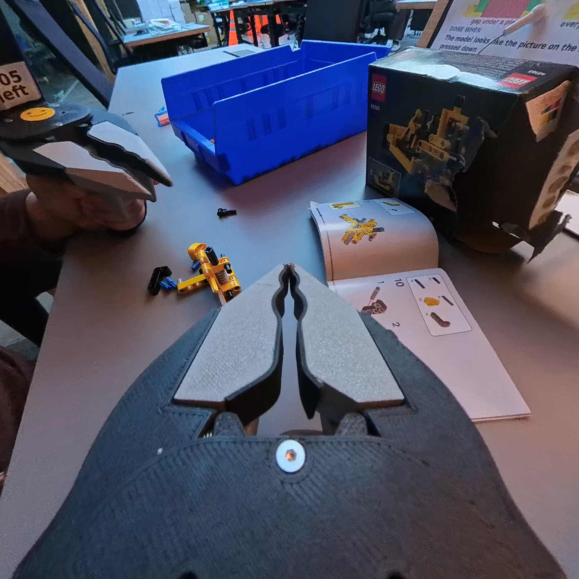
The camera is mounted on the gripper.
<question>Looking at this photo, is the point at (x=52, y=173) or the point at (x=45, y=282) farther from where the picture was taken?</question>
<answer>the point at (x=45, y=282)</answer>
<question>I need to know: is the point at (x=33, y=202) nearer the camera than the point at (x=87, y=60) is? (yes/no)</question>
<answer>yes</answer>
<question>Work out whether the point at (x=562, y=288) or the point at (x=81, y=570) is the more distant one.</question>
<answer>the point at (x=562, y=288)</answer>
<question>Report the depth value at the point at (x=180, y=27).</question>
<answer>~2129 millimetres</answer>
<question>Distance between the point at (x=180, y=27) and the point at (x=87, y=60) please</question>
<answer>~1728 millimetres</answer>
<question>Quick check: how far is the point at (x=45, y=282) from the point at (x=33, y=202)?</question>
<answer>~123 millimetres</answer>
